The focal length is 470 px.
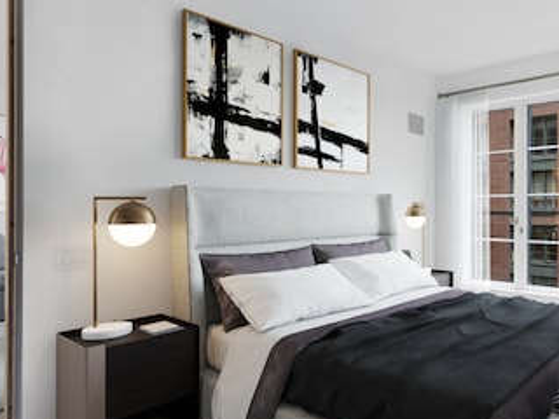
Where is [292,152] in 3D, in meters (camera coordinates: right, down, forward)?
(0.14, -0.46, 3.80)

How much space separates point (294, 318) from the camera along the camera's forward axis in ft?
8.79

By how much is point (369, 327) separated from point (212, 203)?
1308 millimetres

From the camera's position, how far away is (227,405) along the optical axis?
250 centimetres

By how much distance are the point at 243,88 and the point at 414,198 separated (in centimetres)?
238

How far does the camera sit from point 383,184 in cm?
457

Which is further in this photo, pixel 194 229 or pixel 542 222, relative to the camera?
pixel 542 222

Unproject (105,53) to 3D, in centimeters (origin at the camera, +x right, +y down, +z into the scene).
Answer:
(-95, -89, 288)

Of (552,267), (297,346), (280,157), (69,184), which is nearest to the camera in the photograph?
(297,346)

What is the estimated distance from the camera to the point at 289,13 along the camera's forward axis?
145 inches

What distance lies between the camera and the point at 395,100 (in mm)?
4708

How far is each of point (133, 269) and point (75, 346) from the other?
2.06 feet

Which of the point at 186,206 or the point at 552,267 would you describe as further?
the point at 552,267

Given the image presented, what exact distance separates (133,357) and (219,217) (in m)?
0.99

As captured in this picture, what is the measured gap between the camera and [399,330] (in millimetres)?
2433

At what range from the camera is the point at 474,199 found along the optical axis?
4.86 meters

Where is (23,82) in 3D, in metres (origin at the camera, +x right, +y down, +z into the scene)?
(-1.24, -0.64, 2.62)

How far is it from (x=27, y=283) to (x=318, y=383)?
158 cm

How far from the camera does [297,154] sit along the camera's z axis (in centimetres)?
380

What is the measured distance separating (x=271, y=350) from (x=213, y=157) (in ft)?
4.75

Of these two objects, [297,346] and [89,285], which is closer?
[297,346]

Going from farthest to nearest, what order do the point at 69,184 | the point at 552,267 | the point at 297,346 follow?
the point at 552,267, the point at 69,184, the point at 297,346

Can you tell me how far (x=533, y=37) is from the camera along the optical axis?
12.5ft
